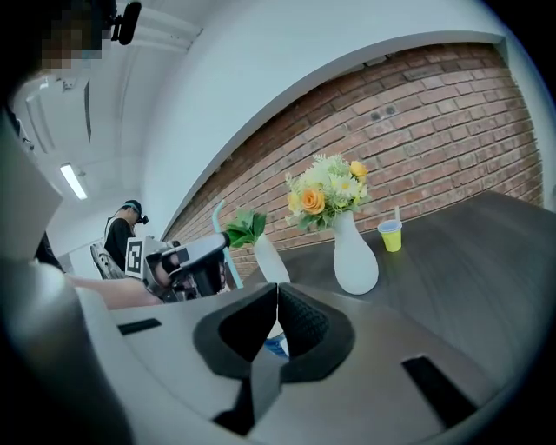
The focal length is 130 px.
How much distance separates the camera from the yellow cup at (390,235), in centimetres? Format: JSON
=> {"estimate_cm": 30.9}
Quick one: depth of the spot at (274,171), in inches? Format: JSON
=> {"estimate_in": 26.3}
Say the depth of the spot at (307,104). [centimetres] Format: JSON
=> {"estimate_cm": 47.5}
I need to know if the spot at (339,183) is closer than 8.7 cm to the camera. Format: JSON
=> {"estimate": false}
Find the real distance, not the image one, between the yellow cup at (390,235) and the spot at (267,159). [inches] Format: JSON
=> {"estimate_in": 25.2}
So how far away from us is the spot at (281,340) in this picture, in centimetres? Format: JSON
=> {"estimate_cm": 16.0}
